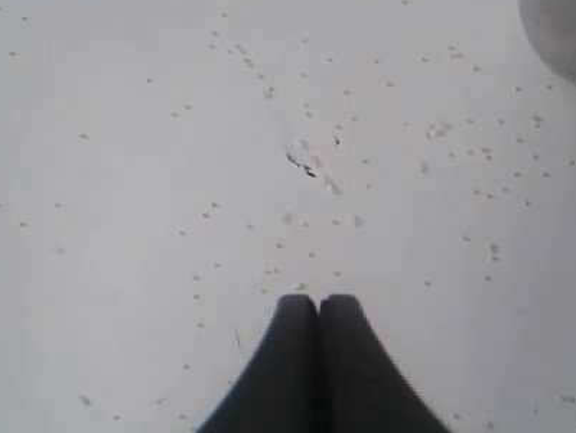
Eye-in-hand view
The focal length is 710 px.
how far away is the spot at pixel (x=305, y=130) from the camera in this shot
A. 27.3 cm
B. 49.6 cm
A. 27.3 cm
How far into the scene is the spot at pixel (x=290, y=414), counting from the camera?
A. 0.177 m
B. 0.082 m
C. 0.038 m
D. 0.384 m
B. 0.082 m
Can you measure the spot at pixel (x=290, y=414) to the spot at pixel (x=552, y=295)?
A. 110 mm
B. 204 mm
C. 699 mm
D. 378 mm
B. 204 mm
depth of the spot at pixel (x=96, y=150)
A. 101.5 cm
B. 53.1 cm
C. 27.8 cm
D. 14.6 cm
C. 27.8 cm
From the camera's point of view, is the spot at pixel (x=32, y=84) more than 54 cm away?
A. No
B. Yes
A. No
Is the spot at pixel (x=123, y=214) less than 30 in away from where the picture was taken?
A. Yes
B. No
A. Yes
